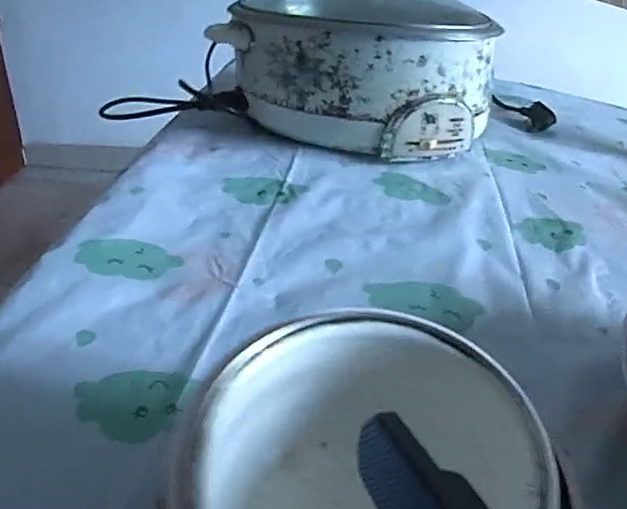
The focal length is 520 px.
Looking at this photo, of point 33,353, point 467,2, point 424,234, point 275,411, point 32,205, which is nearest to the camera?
point 275,411

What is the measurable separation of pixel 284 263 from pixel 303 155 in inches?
6.54

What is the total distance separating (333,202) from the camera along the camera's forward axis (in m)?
0.392

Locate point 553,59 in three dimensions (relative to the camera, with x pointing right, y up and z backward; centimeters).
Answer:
(94.8, 70.7, -171.7)

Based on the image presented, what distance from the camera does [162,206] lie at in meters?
0.373

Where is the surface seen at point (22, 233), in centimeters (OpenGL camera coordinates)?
(-110.9, 9.0, -177.8)

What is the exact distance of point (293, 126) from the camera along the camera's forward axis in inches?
18.18

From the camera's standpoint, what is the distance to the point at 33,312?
263 millimetres

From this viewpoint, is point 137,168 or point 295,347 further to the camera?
point 137,168

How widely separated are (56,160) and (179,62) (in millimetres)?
820

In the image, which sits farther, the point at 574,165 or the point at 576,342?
the point at 574,165

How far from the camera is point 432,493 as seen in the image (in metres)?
0.086

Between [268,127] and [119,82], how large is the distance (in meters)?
1.818

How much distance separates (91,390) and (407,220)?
248 millimetres

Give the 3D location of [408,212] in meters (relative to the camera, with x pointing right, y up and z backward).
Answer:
(0.073, 0.032, -0.390)

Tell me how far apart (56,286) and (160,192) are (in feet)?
0.427

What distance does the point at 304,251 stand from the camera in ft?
1.100

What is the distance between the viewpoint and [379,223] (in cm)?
37.3

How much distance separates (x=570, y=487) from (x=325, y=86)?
36.3 centimetres

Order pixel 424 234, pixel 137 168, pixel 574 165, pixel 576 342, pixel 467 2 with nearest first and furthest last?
pixel 576 342 → pixel 424 234 → pixel 137 168 → pixel 574 165 → pixel 467 2

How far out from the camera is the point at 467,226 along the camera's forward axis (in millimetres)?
379

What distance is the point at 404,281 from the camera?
317mm

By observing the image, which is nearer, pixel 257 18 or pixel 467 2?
pixel 257 18
